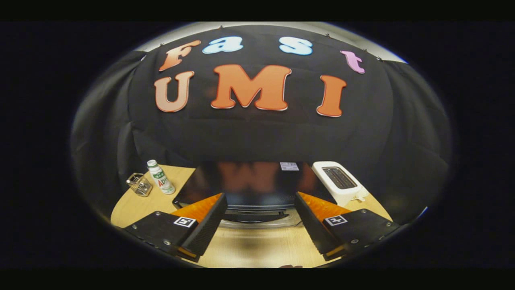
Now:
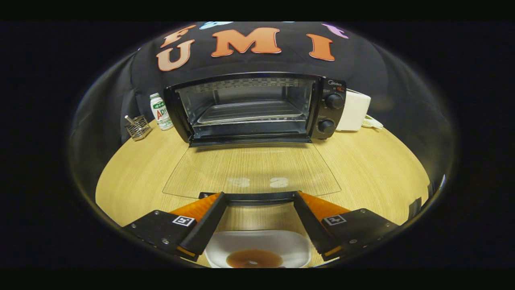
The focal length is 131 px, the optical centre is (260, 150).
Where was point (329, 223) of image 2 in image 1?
on the gripper
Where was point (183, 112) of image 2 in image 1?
hidden
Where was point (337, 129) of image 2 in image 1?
hidden
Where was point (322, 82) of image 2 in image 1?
hidden
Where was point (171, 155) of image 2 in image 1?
hidden
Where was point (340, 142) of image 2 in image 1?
hidden
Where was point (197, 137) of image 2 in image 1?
hidden
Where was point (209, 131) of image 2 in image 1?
hidden
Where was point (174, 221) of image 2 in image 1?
on the gripper
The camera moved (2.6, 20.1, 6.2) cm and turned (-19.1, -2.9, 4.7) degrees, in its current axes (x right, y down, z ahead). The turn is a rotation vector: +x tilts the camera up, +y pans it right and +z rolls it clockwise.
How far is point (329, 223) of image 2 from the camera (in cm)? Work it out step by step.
In image 1: it moves with the camera, so can't triangulate
Depth ≈ 7.1 cm
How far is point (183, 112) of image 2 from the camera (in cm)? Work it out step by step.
In image 1: hidden, so can't triangulate
Depth ≈ 24.0 cm
